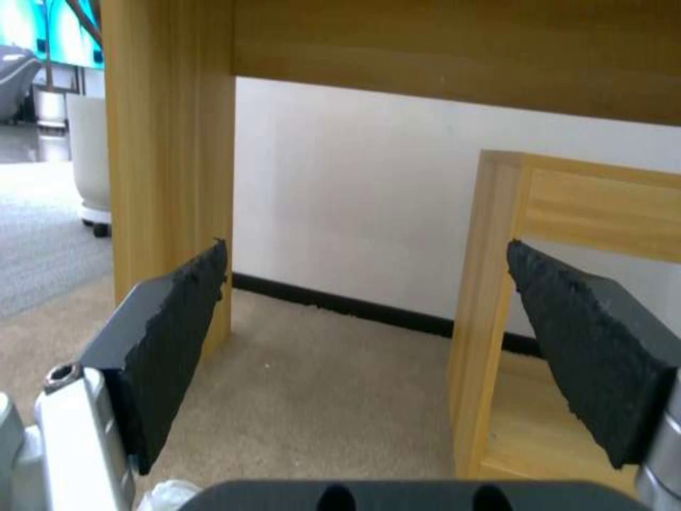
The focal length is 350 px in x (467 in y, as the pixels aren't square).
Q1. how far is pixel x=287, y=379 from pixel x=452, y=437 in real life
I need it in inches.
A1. 15.3 inches.

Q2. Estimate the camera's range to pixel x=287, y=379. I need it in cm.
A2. 83.9 centimeters.

